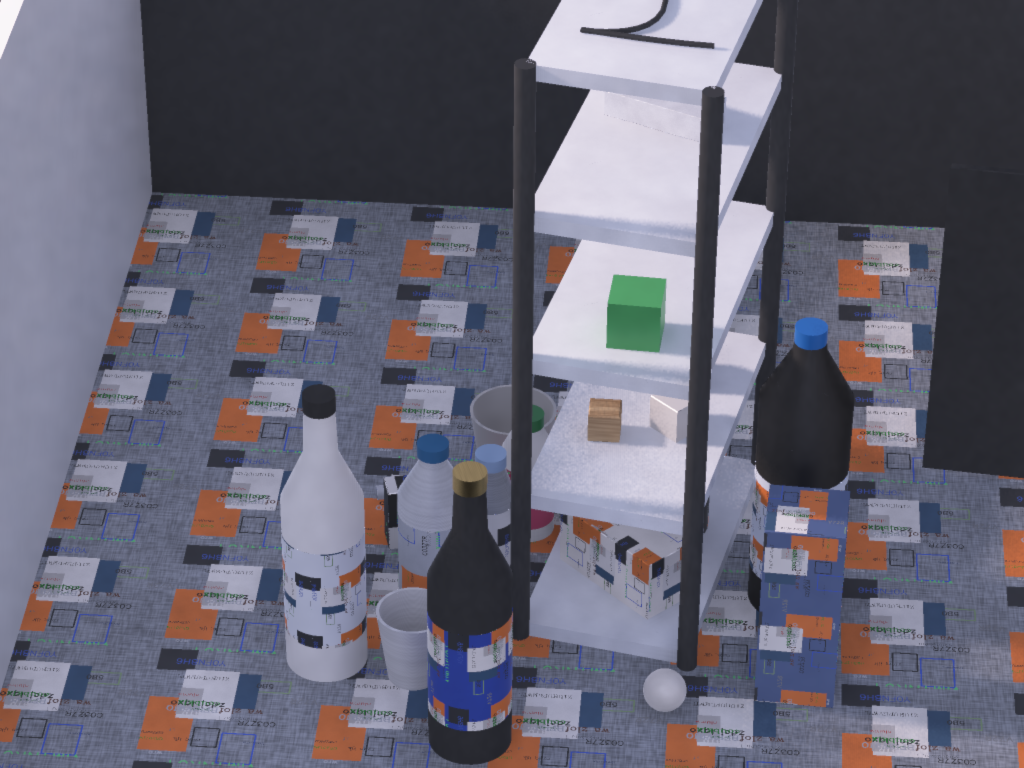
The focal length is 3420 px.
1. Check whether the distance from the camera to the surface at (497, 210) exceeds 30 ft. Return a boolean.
false
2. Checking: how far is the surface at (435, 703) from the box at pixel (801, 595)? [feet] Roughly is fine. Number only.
1
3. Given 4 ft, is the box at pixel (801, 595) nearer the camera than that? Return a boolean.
false
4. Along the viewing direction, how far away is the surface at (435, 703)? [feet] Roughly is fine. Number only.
10
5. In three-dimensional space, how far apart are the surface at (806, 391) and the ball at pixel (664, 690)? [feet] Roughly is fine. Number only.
1
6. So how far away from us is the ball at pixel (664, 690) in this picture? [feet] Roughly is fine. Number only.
10
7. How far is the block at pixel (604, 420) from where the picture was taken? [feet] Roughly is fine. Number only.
10
